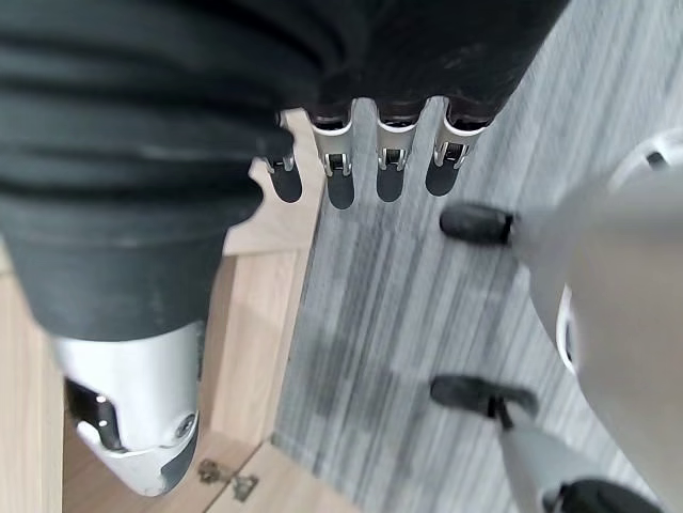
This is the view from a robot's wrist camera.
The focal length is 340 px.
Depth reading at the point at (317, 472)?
71.8 cm.

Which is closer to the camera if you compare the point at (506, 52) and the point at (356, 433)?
The point at (506, 52).

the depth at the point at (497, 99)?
9.6 cm.

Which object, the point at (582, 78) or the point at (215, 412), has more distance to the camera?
The point at (215, 412).

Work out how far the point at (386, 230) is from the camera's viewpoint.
62.6 cm.

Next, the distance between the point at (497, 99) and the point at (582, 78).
58.6 cm.

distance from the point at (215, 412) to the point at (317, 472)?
25.4 cm.

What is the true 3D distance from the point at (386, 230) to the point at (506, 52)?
56.4 cm.

